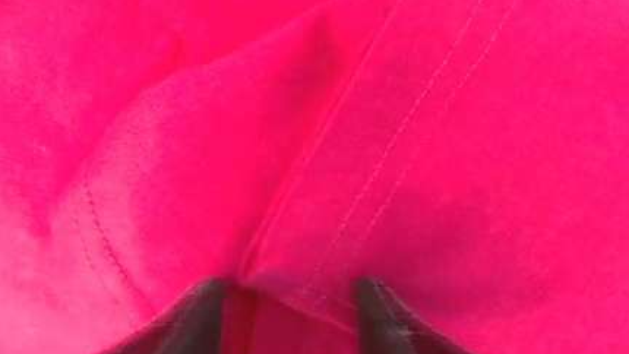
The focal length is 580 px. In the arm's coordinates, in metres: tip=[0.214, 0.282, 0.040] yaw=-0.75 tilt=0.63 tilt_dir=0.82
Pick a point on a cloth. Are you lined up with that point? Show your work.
Cloth: at (449, 147)
Spot straight below the gripper: (288, 287)
Error right in the image ≈ 0.036 m
Error up in the image ≈ 0.039 m
Image right, in the arm's axes = (cos(yaw), sin(yaw)) = (cos(-0.75), sin(-0.75)) = (0.732, -0.682)
Image up, in the arm's axes = (-sin(yaw), cos(yaw)) = (0.682, 0.732)
Move = error right × image right + error up × image up = 0.036 × (0.732, -0.682) + 0.039 × (0.682, 0.732) = (0.053, 0.004) m
Target = tip + move = (0.214, 0.282) + (0.053, 0.004) = (0.267, 0.286) m
Length of the move = √(0.053² + 0.004²) = 0.053 m
Lined up (within 0.02 m)? 0.053 ≥ 0.02, so no
